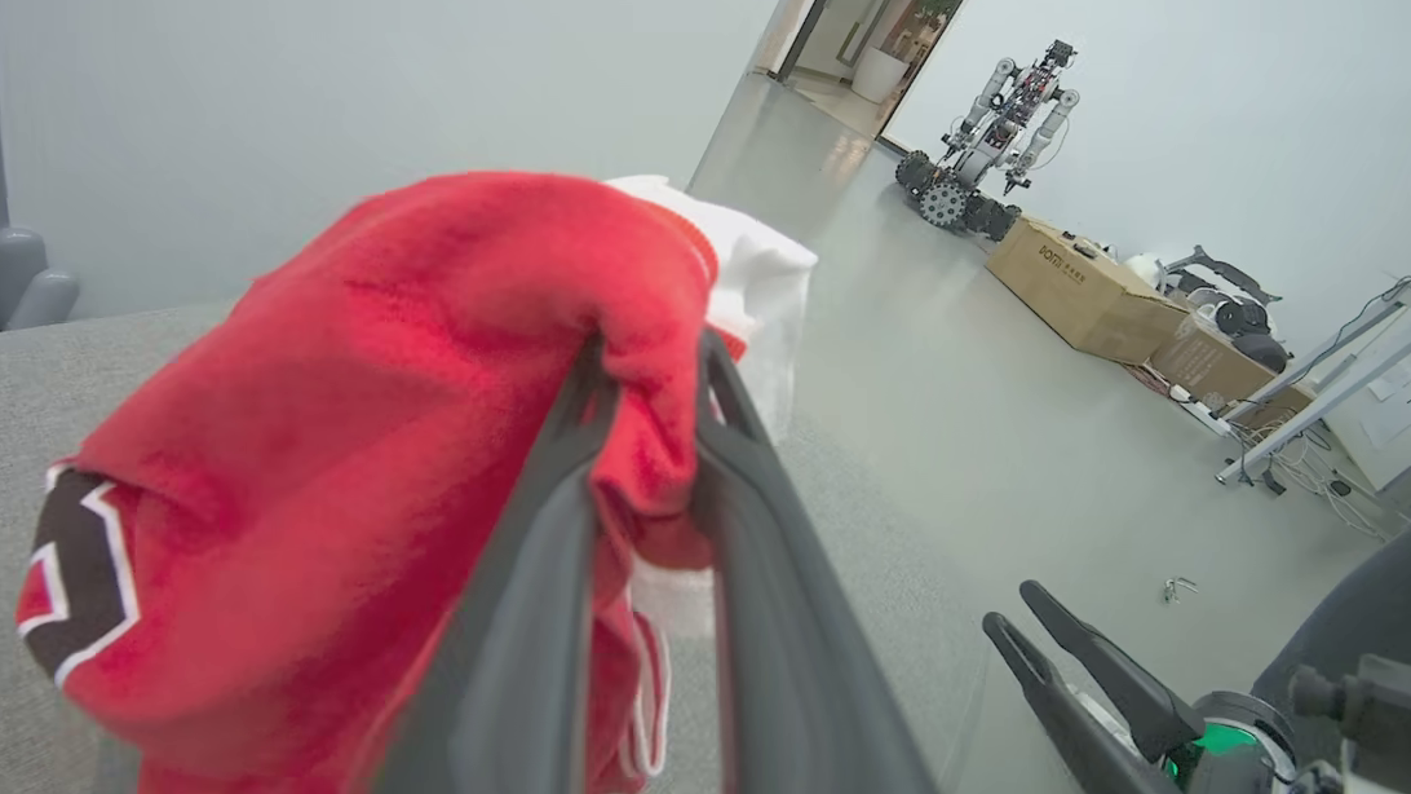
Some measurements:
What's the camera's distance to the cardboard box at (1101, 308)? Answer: 80.8 inches.
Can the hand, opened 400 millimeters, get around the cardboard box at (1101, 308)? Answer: Yes.
